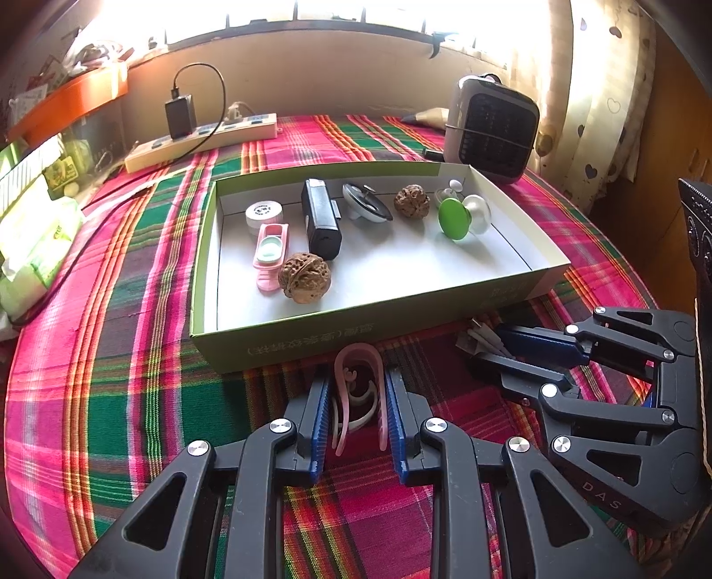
### A caption banner slides in from one edge of the photo. From which edge, top or bottom, must it come to cover the power strip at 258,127 before the walnut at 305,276?
top

### With +z pointing forward from the camera, does the white cap at 263,212 have the lesser z coordinate compared with the power strip?
yes

